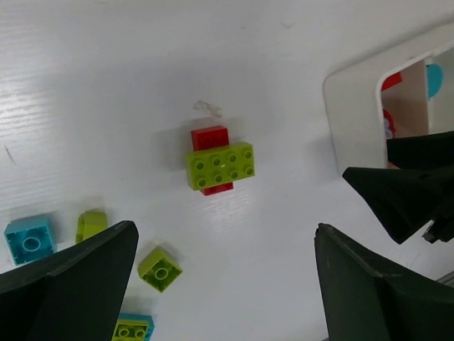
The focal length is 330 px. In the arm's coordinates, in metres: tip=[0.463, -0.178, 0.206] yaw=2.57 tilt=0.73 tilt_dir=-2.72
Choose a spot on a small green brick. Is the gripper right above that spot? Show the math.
Small green brick: at (220, 165)
Going straight down, the gripper lands at: (143, 159)
Offset right in the image ≈ 0.061 m
Offset up in the image ≈ -0.002 m
Image right, in the arm's axes = (cos(yaw), sin(yaw)) = (cos(2.57), sin(2.57)) = (-0.841, 0.541)
Image up, in the arm's axes = (-sin(yaw), cos(yaw)) = (-0.541, -0.841)
Move = offset right × image right + offset up × image up = 0.061 × (-0.841, 0.541) + (-0.002) × (-0.541, -0.841) = (-0.050, 0.035) m
New position = tip + move = (0.463, -0.178) + (-0.050, 0.035) = (0.413, -0.143) m
Length of the move = √((-0.050)² + 0.035²) = 0.061 m
Lined up (within 0.02 m)? 0.061 ≥ 0.02, so no
